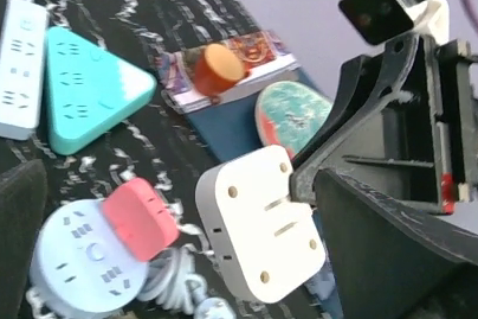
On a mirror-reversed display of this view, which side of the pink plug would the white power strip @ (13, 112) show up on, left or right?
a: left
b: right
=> b: right
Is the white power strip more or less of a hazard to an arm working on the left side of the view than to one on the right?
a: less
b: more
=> b: more
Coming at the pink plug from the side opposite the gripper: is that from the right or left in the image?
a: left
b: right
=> a: left
